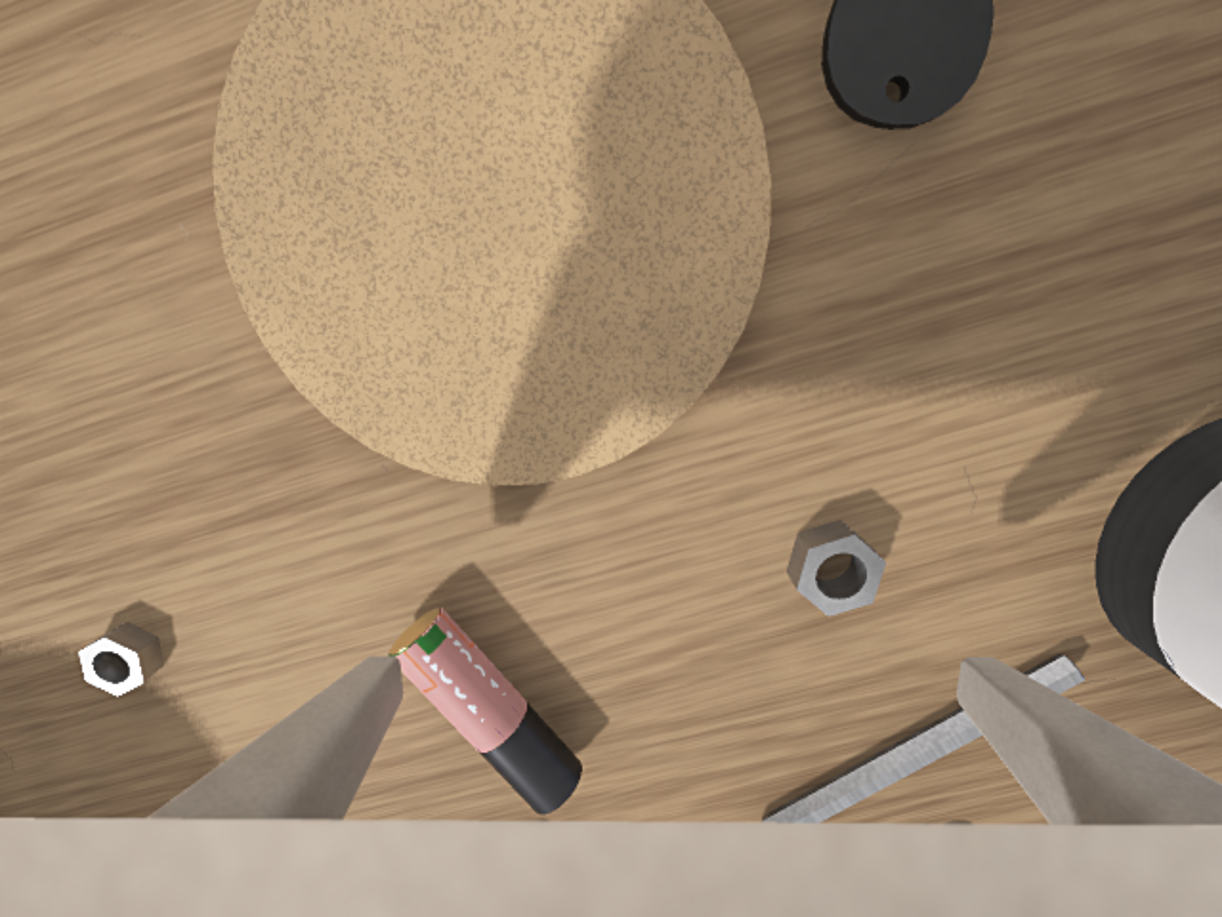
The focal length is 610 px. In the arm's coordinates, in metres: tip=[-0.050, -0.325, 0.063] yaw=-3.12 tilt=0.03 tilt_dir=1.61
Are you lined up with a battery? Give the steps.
Battery: at (487, 711)
Spot straight below the gripper: (666, 600)
Gap right in the image ≈ -0.038 m
Gap up in the image ≈ -0.019 m
Image right, in the arm's axes = (cos(yaw), sin(yaw)) = (cos(-3.12), sin(-3.12)) = (-1.000, -0.022)
Image up, in the arm's axes = (-sin(yaw), cos(yaw)) = (0.022, -1.000)
Move = gap right × image right + gap up × image up = -0.038 × (-1.000, -0.022) + (-0.019) × (0.022, -1.000) = (0.038, 0.020) m
New position = tip + move = (-0.050, -0.325) + (0.038, 0.020) = (-0.012, -0.305) m
Length of the move = √(0.038² + 0.020²) = 0.043 m
Lined up (within 0.02 m)? 0.043 ≥ 0.02, so no
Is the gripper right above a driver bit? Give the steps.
Driver bit: at (907, 755)
Spot straight below the gripper: (666, 600)
Gap right in the image ≈ 0.055 m
Gap up in the image ≈ -0.036 m
Image right, in the arm's axes = (cos(yaw), sin(yaw)) = (cos(-3.12), sin(-3.12)) = (-1.000, -0.022)
Image up, in the arm's axes = (-sin(yaw), cos(yaw)) = (0.022, -1.000)
Move = gap right × image right + gap up × image up = 0.055 × (-1.000, -0.022) + (-0.036) × (0.022, -1.000) = (-0.056, 0.035) m
New position = tip + move = (-0.050, -0.325) + (-0.056, 0.035) = (-0.106, -0.290) m
Length of the move = √((-0.056)² + 0.035²) = 0.066 m
Lined up (within 0.02 m)? 0.066 ≥ 0.02, so no
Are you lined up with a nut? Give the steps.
Nut: at (844, 585)
Spot straight below the gripper: (666, 600)
Gap right in the image ≈ 0.037 m
Gap up in the image ≈ 0.006 m
Image right, in the arm's axes = (cos(yaw), sin(yaw)) = (cos(-3.12), sin(-3.12)) = (-1.000, -0.022)
Image up, in the arm's axes = (-sin(yaw), cos(yaw)) = (0.022, -1.000)
Move = gap right × image right + gap up × image up = 0.037 × (-1.000, -0.022) + 0.006 × (0.022, -1.000) = (-0.037, -0.007) m
New position = tip + move = (-0.050, -0.325) + (-0.037, -0.007) = (-0.087, -0.332) m
Length of the move = √((-0.037)² + (-0.007)²) = 0.038 m
Lined up (within 0.02 m)? 0.038 ≥ 0.02, so no
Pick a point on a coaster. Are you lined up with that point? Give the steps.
Coaster: at (493, 220)
Spot straight below the gripper: (666, 600)
Gap right in the image ≈ -0.033 m
Gap up in the image ≈ 0.079 m
Image right, in the arm's axes = (cos(yaw), sin(yaw)) = (cos(-3.12), sin(-3.12)) = (-1.000, -0.022)
Image up, in the arm's axes = (-sin(yaw), cos(yaw)) = (0.022, -1.000)
Move = gap right × image right + gap up × image up = -0.033 × (-1.000, -0.022) + 0.079 × (0.022, -1.000) = (0.035, -0.078) m
New position = tip + move = (-0.050, -0.325) + (0.035, -0.078) = (-0.015, -0.403) m
Length of the move = √(0.035² + (-0.078)²) = 0.085 m
Lined up (within 0.02 m)? 0.085 ≥ 0.02, so no
